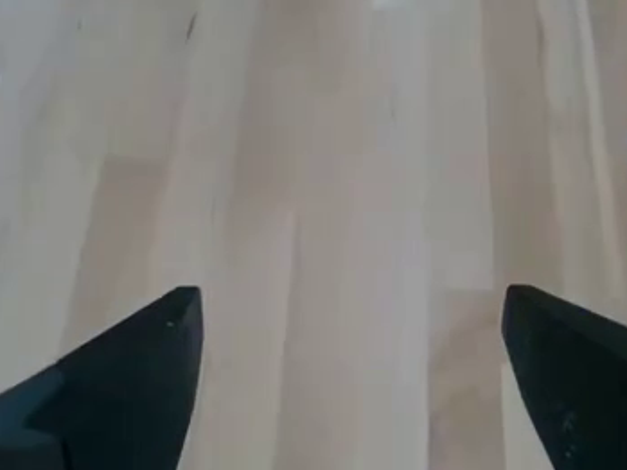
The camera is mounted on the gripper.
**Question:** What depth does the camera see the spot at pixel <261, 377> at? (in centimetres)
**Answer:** Somewhere near 37.3 centimetres.

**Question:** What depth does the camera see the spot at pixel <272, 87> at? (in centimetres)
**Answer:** Somewhere near 44.8 centimetres.

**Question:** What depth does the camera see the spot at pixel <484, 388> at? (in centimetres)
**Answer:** Somewhere near 38.1 centimetres.

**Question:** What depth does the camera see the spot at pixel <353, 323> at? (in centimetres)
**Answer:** Somewhere near 38.9 centimetres.

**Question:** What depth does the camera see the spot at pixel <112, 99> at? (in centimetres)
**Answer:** Somewhere near 43.4 centimetres.

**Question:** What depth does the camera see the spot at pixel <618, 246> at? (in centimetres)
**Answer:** Somewhere near 42.2 centimetres.

